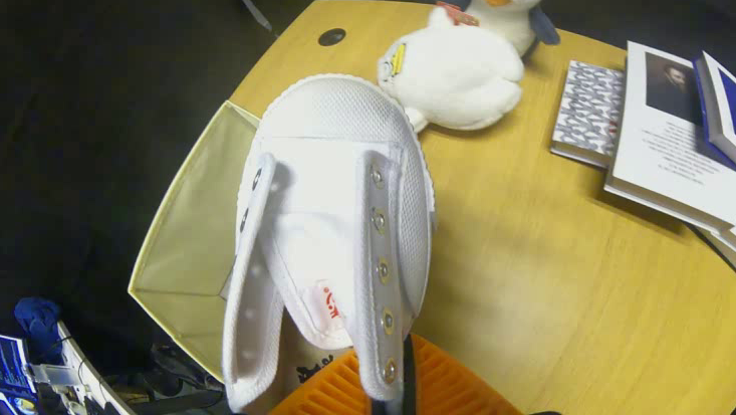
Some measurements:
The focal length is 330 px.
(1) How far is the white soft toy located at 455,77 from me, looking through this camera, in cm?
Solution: It's 33.1 cm away.
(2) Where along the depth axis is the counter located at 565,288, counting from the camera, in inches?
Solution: Its depth is about 12.5 in.
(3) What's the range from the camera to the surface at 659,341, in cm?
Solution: It's roughly 24.8 cm from the lens.
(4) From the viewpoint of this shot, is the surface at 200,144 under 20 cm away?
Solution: no
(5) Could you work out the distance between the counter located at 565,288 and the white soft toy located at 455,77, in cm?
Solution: ~30.2 cm
